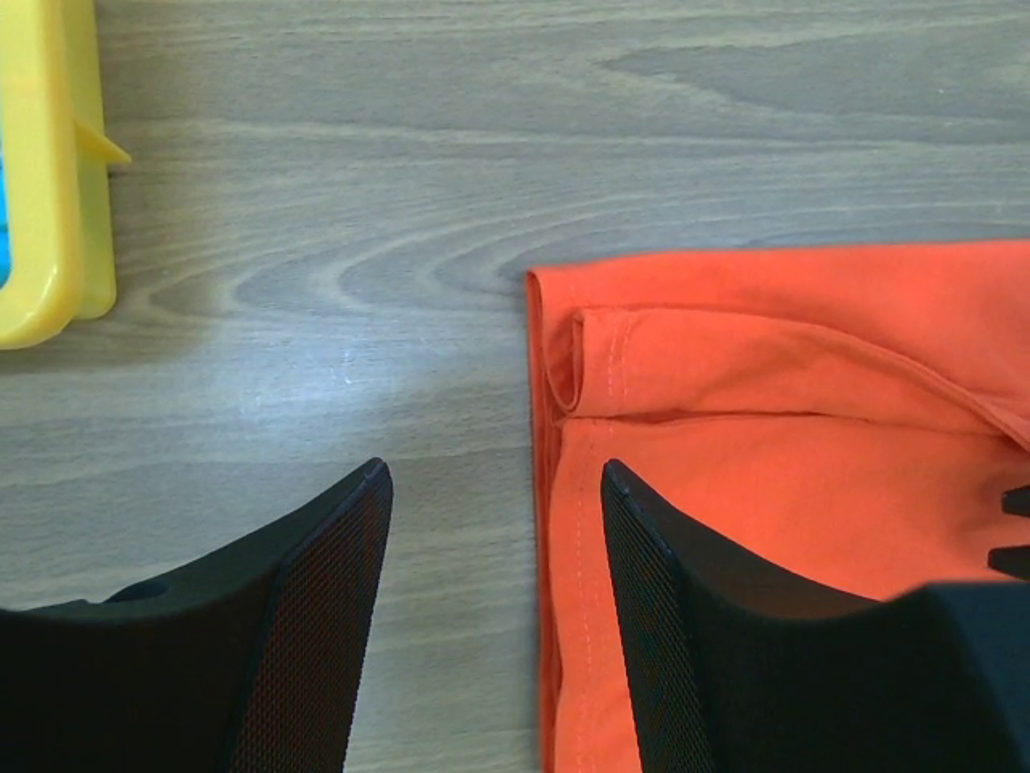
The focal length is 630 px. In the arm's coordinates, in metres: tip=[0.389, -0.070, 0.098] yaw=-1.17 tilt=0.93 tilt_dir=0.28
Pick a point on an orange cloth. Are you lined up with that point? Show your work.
Orange cloth: at (824, 401)
Spot straight below the gripper: (467, 457)
Offset right in the image ~ 0.138 m
Offset up in the image ~ 0.020 m
Image right, in the arm's axes = (cos(yaw), sin(yaw)) = (cos(-1.17), sin(-1.17)) = (0.390, -0.921)
Image up, in the arm's axes = (-sin(yaw), cos(yaw)) = (0.921, 0.390)
Move = offset right * image right + offset up * image up = 0.138 * (0.390, -0.921) + 0.020 * (0.921, 0.390) = (0.072, -0.119) m
Goal = tip + move = (0.389, -0.070) + (0.072, -0.119) = (0.461, -0.189) m
Distance to move = sqrt(0.072**2 + (-0.119)**2) = 0.139 m
Lined up (within 0.02 m)? 0.139 >= 0.02, so no
